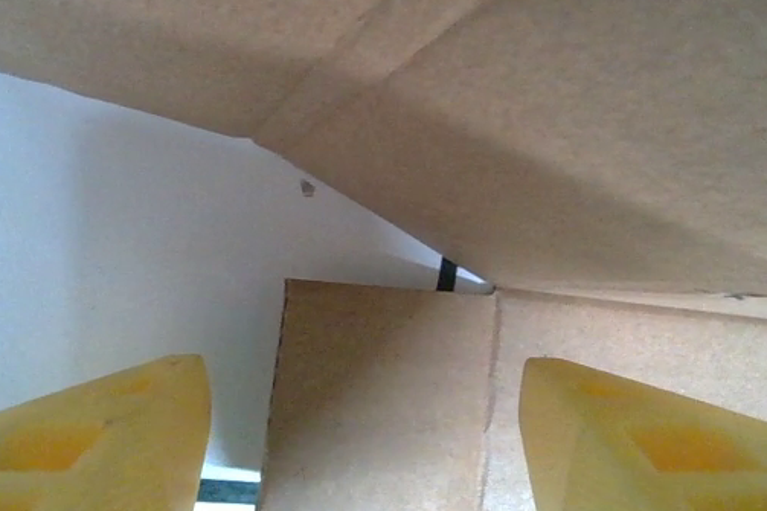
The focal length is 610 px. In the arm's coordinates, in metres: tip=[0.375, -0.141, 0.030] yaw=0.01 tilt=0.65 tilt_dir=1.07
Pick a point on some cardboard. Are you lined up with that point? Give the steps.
Cardboard: at (394, 391)
Where the gripper would land if it went straight down: (327, 360)
Error right in the picture: about 0.014 m
Error up in the picture: about -0.007 m
Picture right, in the arm's axes = (cos(yaw), sin(yaw)) = (cos(0.01), sin(0.01)) = (1.000, 0.010)
Picture up, in the arm's axes = (-sin(yaw), cos(yaw)) = (-0.010, 1.000)
Move = error right * picture right + error up * picture up = 0.014 * (1.000, 0.010) + (-0.007) * (-0.010, 1.000) = (0.014, -0.007) m
Target = tip + move = (0.375, -0.141) + (0.014, -0.007) = (0.389, -0.148) m
Distance to move = sqrt(0.014^2 + (-0.007)^2) = 0.016 m
Lined up (within 0.02 m)? 0.016 < 0.02, so yes
